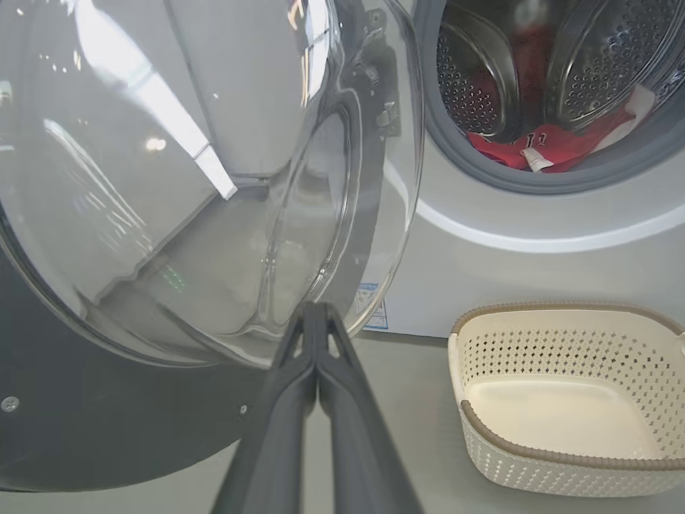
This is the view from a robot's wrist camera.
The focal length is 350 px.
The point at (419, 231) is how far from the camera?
20.0 in

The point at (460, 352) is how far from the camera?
19.4 in

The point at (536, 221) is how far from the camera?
18.4 in

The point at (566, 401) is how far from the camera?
20.2 in

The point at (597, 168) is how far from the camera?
16.5 in

